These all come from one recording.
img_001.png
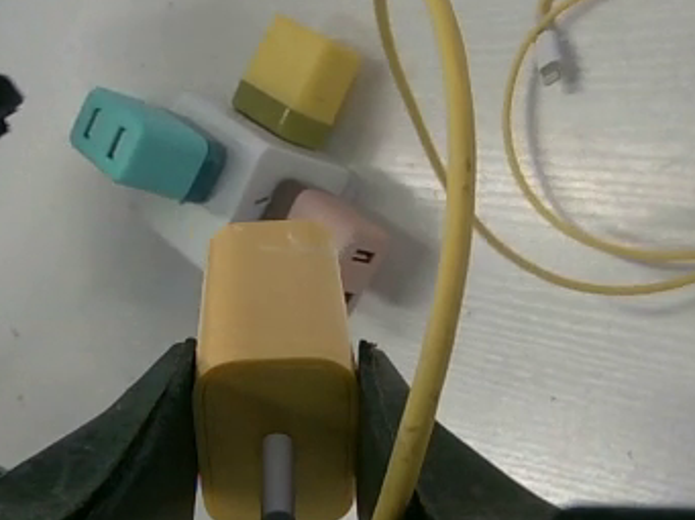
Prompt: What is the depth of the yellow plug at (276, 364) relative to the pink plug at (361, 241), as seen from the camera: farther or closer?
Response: Closer.

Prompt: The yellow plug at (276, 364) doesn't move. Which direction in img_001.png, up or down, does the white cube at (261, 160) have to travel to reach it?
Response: Down.

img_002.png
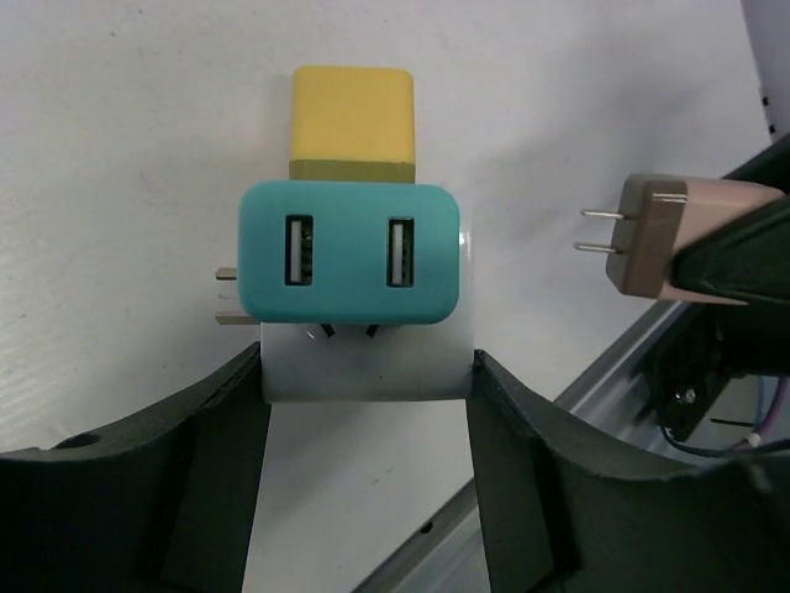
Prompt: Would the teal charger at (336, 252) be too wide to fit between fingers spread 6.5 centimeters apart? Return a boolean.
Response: False

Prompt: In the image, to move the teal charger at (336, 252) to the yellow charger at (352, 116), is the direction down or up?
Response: Up.

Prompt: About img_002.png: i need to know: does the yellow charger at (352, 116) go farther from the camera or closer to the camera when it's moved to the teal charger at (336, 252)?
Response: Closer.

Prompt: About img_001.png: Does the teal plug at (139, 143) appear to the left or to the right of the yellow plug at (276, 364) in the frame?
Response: Left.

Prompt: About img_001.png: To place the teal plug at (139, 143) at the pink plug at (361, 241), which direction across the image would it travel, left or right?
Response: Right.

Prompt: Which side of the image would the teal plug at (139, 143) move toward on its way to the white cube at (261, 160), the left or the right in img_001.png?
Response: Right.

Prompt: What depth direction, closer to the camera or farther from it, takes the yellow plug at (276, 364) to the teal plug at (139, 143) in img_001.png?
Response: Farther.

